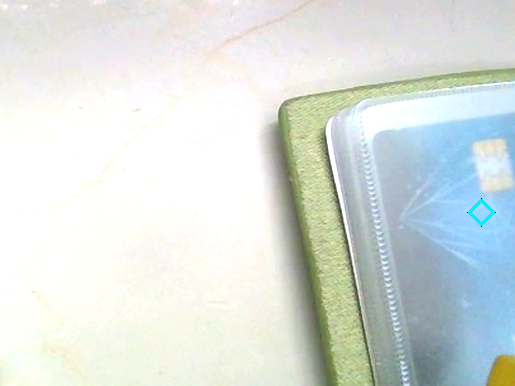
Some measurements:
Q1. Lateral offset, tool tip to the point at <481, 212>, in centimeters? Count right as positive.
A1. 5.2

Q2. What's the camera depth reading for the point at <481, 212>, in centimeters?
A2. 10.4

